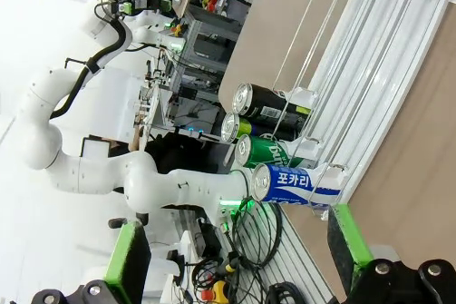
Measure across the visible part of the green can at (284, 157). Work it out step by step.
Actual size ≈ 13.3 cm
Edges: (236, 149), (313, 163)
Apparent size = √((313 − 236)² + (163 − 149)²) = 78 px
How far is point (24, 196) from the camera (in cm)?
276.2
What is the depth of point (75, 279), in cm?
241.7
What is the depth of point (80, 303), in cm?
8.8
